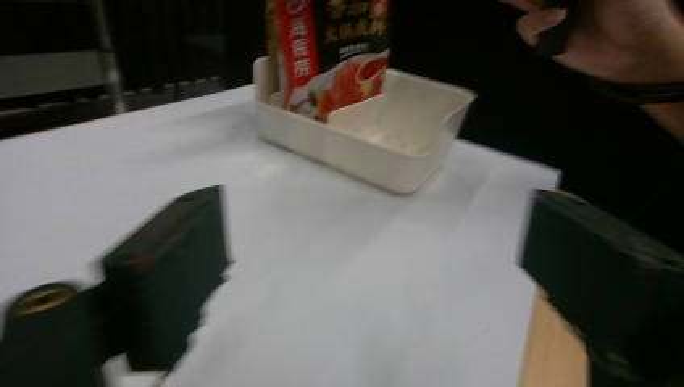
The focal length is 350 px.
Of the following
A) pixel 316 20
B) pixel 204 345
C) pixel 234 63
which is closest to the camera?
pixel 204 345

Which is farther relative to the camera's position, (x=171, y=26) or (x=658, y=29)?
(x=171, y=26)

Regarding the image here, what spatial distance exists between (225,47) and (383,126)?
4.002 ft

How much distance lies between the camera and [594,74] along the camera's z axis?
29.7cm

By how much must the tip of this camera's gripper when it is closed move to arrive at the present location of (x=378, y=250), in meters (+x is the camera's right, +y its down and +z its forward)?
(0.021, 0.041, 0.178)

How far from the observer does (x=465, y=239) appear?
32.1 cm

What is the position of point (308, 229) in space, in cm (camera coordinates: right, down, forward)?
(-2.7, 3.2, 30.1)

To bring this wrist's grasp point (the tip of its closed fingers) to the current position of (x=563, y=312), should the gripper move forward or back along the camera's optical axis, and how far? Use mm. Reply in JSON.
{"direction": "back", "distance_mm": 38}

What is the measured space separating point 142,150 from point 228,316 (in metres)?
0.246

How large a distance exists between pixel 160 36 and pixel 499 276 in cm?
244.4

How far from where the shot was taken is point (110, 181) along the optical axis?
12.58 inches

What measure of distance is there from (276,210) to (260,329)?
0.415 feet

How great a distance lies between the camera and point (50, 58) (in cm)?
138.9

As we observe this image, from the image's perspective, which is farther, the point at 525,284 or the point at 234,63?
the point at 234,63

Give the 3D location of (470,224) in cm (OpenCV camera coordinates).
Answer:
(12.7, 3.1, 34.3)

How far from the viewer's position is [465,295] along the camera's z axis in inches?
10.29

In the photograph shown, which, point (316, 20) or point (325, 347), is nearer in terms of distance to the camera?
point (325, 347)

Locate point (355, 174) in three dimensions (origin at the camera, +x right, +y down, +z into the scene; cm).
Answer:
(1.6, -2.0, 38.0)

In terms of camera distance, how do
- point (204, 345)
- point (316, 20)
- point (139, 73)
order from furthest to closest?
point (139, 73) → point (316, 20) → point (204, 345)

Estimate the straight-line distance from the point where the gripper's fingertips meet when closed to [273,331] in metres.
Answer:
0.137

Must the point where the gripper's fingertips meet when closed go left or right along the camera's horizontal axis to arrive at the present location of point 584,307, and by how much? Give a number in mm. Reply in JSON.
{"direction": "right", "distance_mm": 38}

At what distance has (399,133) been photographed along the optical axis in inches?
18.36

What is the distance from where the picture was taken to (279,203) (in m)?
0.328

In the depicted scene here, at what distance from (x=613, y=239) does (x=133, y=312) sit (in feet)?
0.294

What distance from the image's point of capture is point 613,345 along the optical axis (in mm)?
62

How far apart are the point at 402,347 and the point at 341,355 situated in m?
0.040

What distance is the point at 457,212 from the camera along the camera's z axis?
0.358 m
